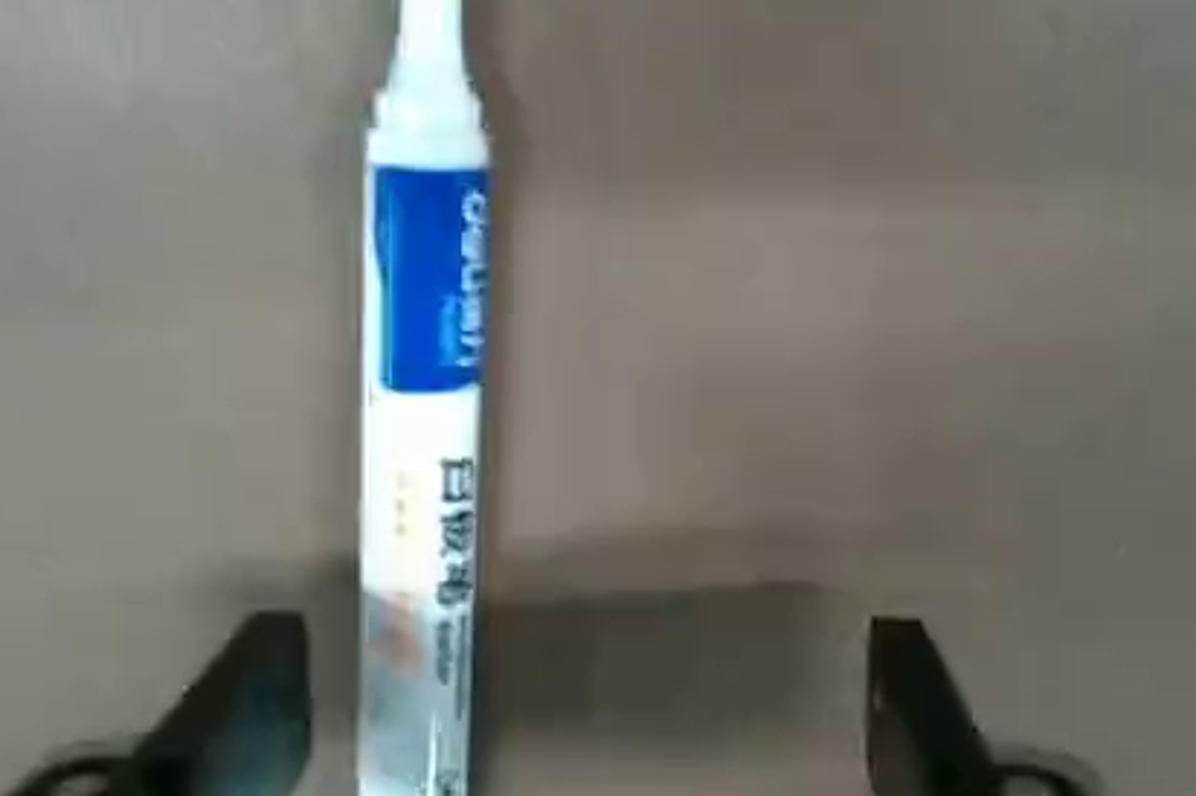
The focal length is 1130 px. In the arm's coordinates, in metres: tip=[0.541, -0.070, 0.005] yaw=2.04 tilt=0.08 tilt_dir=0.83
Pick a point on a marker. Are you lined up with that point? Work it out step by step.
Marker: at (425, 445)
Spot straight below the gripper: (594, 622)
Offset right in the picture ≈ -0.021 m
Offset up in the picture ≈ 0.032 m
Picture right, in the arm's axes = (cos(yaw), sin(yaw)) = (cos(2.04), sin(2.04)) = (-0.452, 0.892)
Picture up, in the arm's axes = (-sin(yaw), cos(yaw)) = (-0.892, -0.452)
Move = offset right * picture right + offset up * picture up = -0.021 * (-0.452, 0.892) + 0.032 * (-0.892, -0.452) = (-0.019, -0.033) m
Target = tip + move = (0.541, -0.070) + (-0.019, -0.033) = (0.522, -0.103) m
Length of the move = sqrt((-0.019)^2 + (-0.033)^2) = 0.038 m
Lined up (within 0.02 m)? 0.038 >= 0.02, so no
